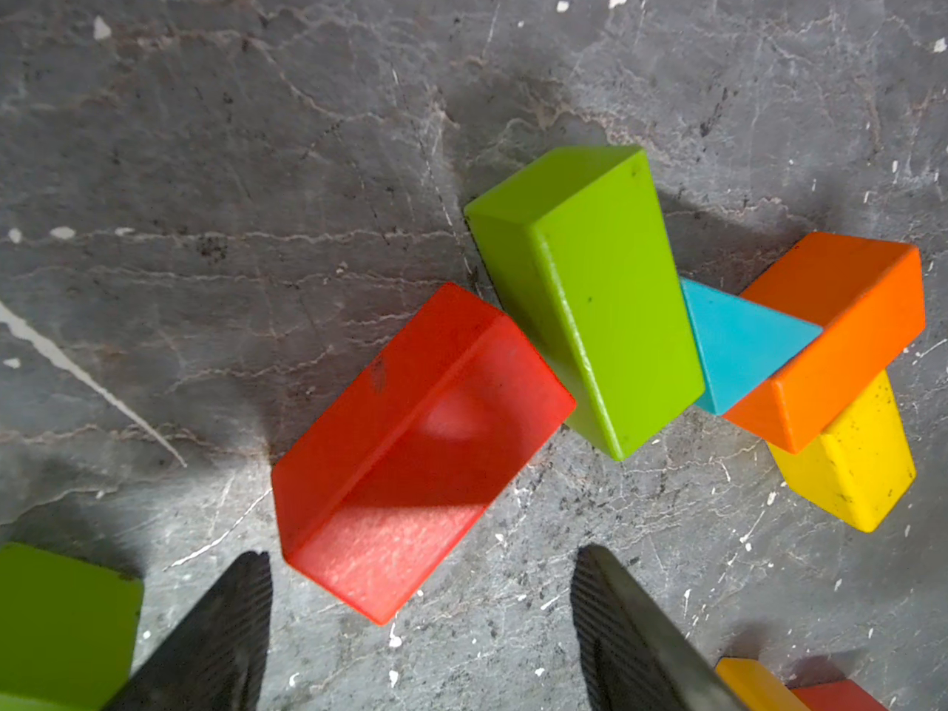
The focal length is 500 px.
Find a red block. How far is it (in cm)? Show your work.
Pixel: (426, 437)
Opposite edges: (305, 573), (519, 330)
Apparent size = √((519 - 305)² + (573 - 330)²) = 324 px
Physical size ≈ 5.8 cm
Depth = focal length × physical size / apparent size = 500 × 5.8 / 324 = 9.0 cm
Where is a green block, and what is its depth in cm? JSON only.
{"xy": [32, 662], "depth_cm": 8.3}
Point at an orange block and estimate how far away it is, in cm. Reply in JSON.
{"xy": [845, 282], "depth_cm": 14.0}
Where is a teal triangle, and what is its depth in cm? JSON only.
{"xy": [751, 338], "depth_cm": 12.1}
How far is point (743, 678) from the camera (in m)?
0.20
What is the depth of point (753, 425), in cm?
14.8
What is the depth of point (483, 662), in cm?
15.6
